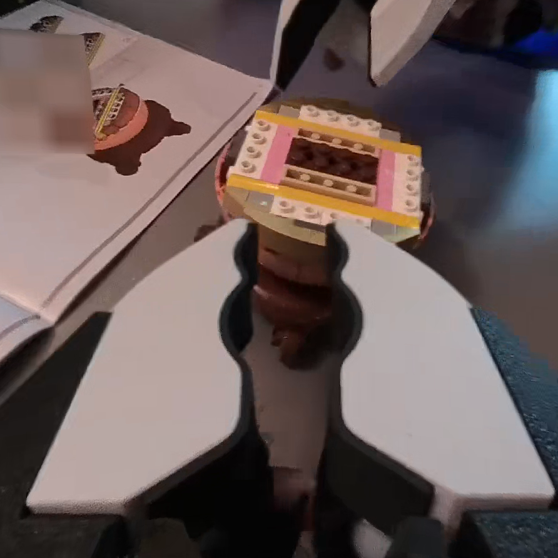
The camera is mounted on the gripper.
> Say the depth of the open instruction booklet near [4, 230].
About 21.8 cm.
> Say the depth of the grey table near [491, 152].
About 29.9 cm.
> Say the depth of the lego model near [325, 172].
About 17.2 cm.
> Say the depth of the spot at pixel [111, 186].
About 24.1 cm.
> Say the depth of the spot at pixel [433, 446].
About 7.0 cm.
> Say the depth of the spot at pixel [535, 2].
About 24.0 cm.
